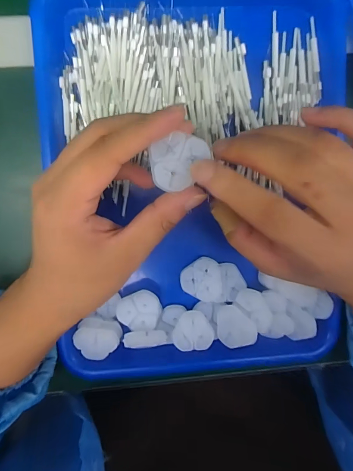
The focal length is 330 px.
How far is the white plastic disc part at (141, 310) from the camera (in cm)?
29.1
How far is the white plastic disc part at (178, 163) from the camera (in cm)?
19.6
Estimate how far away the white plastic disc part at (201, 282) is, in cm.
29.5
